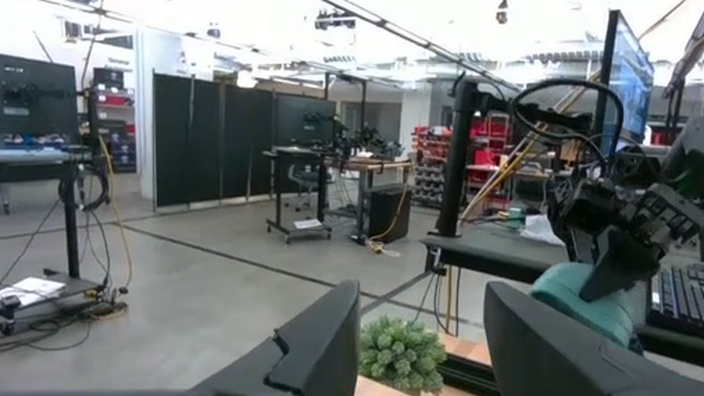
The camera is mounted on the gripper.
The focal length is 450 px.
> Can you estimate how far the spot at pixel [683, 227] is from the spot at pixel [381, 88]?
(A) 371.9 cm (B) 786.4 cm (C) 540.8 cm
C
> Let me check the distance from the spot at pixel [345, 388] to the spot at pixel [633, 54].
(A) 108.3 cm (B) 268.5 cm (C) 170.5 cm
A
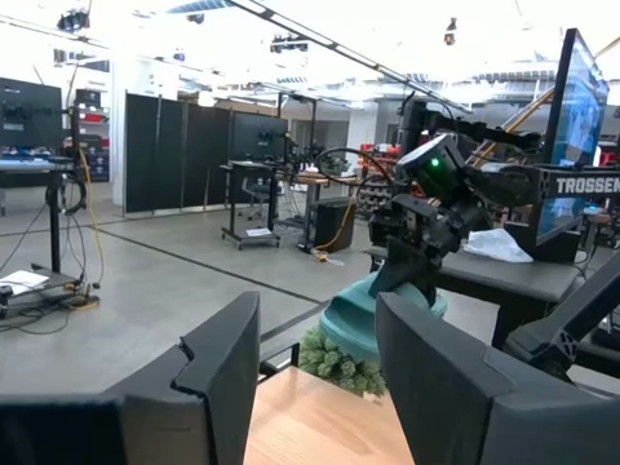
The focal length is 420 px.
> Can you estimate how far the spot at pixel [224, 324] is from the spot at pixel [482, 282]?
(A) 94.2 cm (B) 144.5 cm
A
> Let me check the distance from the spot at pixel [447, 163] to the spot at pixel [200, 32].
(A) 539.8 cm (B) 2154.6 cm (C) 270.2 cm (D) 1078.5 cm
A
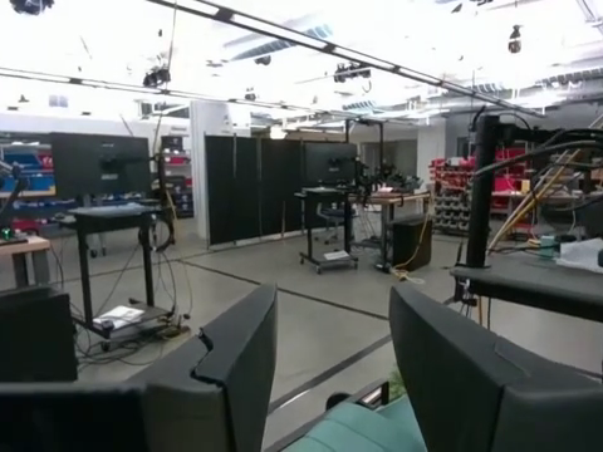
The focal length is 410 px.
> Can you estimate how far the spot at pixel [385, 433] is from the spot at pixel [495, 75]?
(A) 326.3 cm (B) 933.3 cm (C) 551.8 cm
C
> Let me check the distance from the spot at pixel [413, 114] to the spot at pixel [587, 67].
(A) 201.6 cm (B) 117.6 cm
A
